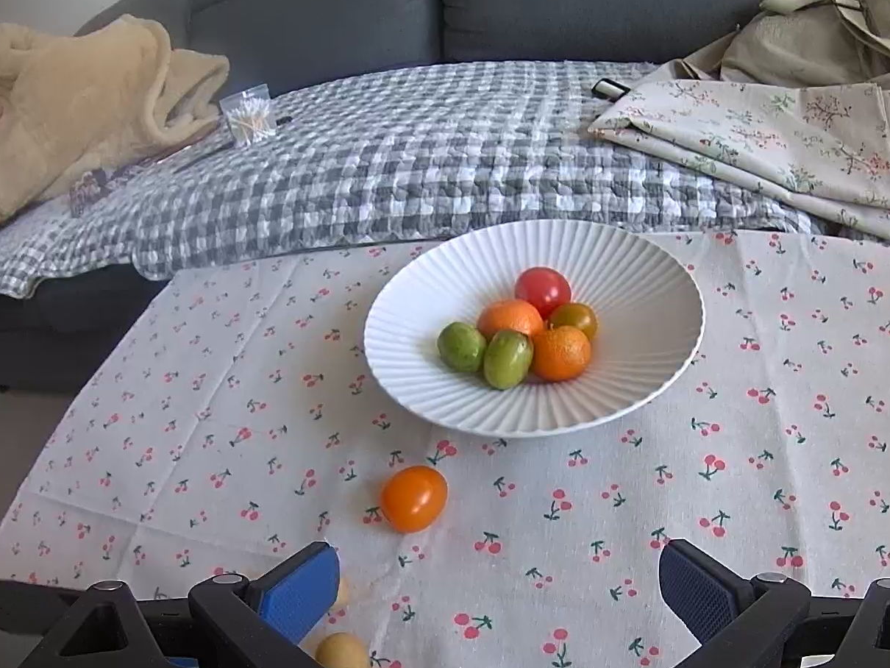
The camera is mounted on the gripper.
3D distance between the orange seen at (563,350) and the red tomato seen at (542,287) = 6 centimetres
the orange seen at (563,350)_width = 3 centimetres
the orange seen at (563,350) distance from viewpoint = 32 centimetres
